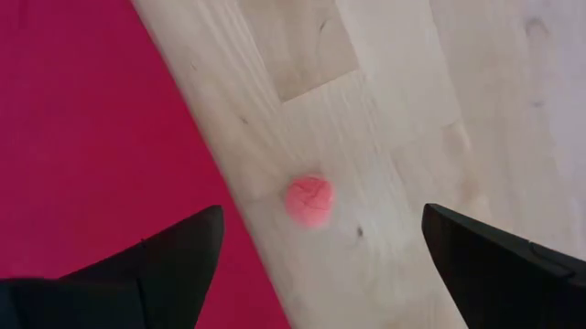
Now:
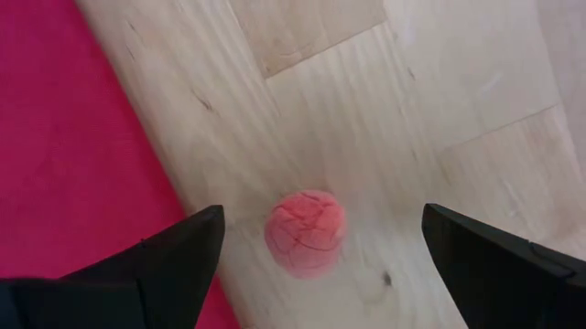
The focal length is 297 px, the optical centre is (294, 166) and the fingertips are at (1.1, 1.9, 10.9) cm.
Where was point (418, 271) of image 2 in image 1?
[380, 226]
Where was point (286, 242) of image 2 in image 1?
[298, 205]
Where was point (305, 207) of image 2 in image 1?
[310, 184]
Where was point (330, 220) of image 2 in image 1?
[325, 191]
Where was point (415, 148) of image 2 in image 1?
[377, 148]
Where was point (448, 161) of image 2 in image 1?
[397, 155]
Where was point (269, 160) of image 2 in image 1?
[283, 155]
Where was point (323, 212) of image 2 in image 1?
[321, 186]
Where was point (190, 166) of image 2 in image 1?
[231, 159]
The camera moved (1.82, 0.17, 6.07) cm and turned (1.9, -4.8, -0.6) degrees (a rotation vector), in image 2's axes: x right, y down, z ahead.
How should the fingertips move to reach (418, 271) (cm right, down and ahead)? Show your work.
Same point in image 1: (380, 226)
Lens distortion: small
With the camera's turn undone = (380, 226) rotated by (-1.9, 4.8, 0.6) degrees = (408, 239)
Shift in y = 239 - 271 = -32 px
Pixels from centre = 239 - 166 = 73 px
Depth = (focal length * move down - pixels from centre * move ahead) / shift = (297 * 0.17 - 73 * 6.07) / (-32) = (50.49 - 443.11) / (-32) = -392.62 / (-32) = 12.3 cm
Right of the camera = (x - centre x) * depth / focal length = (418 - 294) * 12.3 / 297 = 5.1 cm
Down from the camera = (y - centre y) * depth / focal length = (271 - 166) * 12.3 / 297 = 4.3 cm
From the fingertips = (right, down, depth) - fingertips = (5.1, 4.3, 12.3) - (1.1, 1.9, 10.9) = (4.0, 2.4, 1.4) cm
Between the fingers? no
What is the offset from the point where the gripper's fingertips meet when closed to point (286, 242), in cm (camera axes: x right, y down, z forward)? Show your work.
Same point in image 1: (298, 205)
Lens distortion: small
With the camera's turn undone = (298, 205) rotated by (-1.9, 4.8, 0.6) degrees = (323, 215)
Shift in x = 323 - 286 = 37 px
Pixels from centre = 323 - 294 = 29 px
Depth = (focal length * move right - pixels from centre * move ahead) / shift = (297 * 1.82 - 29 * 6.07) / 37 = (540.54 - 176.03) / 37 = 364.51 / 37 = 9.9 cm
Right of the camera = (x - centre x) * depth / focal length = (286 - 294) * 9.9 / 297 = -0.3 cm
Down from the camera = (y - centre y) * depth / focal length = (242 - 166) * 9.9 / 297 = 2.5 cm
From the fingertips = (right, down, depth) - fingertips = (-0.3, 2.5, 9.9) - (1.1, 1.9, 10.9) = (-1.4, 0.6, -1.0) cm
Between the fingers? yes
